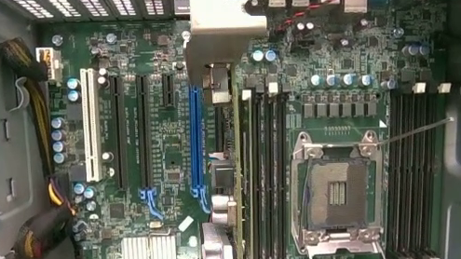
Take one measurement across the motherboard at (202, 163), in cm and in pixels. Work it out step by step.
Real span ≈ 31.9 cm
Edge pixels: (56, 167), (441, 159)
Apparent span = √((441 - 56)² + (167 - 159)²) = 385 px
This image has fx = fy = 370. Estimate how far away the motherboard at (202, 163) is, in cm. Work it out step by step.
Distance = focal length · real span / apparent span = 370 · 31.9 / 385 = 30.7 cm
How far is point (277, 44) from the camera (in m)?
0.292
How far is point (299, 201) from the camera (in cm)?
30.5
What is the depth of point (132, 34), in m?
0.287
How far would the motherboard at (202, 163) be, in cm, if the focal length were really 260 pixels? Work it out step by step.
Distance = focal length · real span / apparent span = 260 · 31.9 / 385 = 21.5 cm
